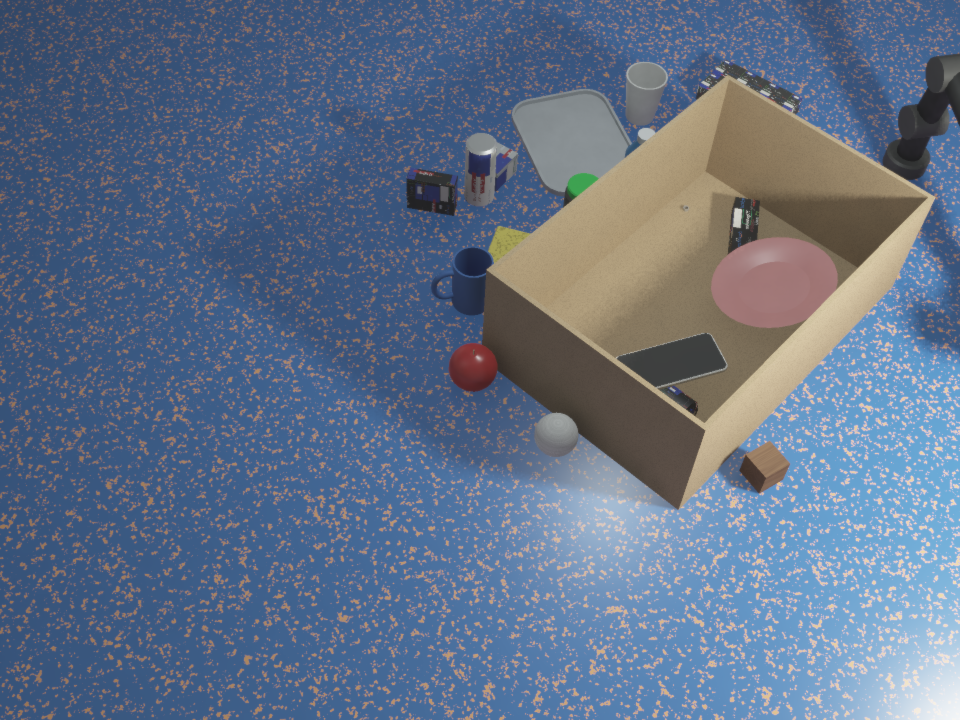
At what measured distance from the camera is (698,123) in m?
2.063

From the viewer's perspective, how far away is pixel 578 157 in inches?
88.07

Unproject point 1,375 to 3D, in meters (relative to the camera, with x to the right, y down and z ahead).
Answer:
(-0.750, 0.024, 1.917)

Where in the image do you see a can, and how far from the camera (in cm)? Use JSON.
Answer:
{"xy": [480, 169], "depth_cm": 208.2}

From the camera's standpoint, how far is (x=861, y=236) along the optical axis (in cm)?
205.4

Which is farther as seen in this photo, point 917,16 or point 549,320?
point 917,16

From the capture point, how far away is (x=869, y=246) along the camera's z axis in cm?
205.5

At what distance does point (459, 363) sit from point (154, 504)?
499mm

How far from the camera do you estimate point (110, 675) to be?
5.377 ft

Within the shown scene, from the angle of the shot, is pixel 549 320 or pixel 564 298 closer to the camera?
pixel 549 320

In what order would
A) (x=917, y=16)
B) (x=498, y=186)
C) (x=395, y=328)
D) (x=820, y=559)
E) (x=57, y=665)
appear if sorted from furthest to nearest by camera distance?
(x=917, y=16) → (x=498, y=186) → (x=395, y=328) → (x=820, y=559) → (x=57, y=665)

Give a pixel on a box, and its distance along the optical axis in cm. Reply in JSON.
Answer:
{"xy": [432, 191], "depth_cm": 210.6}

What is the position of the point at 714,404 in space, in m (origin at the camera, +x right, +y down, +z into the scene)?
(0.369, 0.070, 1.926)

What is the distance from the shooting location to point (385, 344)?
1.977 metres

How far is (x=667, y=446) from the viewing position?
5.676ft

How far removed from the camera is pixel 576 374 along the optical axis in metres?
1.788

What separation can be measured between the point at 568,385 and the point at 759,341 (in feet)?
1.240

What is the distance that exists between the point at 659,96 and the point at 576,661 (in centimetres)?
107.9

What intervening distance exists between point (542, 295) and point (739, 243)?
0.363 m
